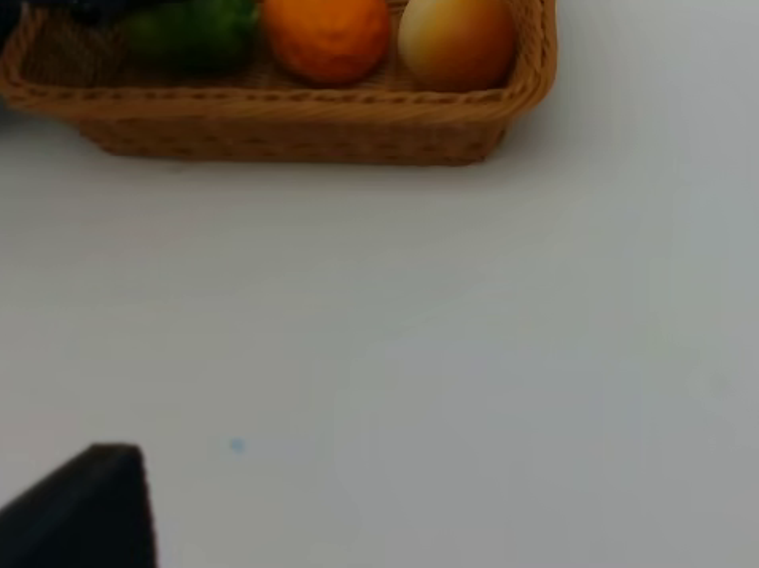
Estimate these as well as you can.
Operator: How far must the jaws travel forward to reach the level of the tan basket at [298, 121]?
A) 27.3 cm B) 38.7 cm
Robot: B) 38.7 cm
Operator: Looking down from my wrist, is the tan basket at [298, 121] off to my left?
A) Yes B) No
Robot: A) Yes
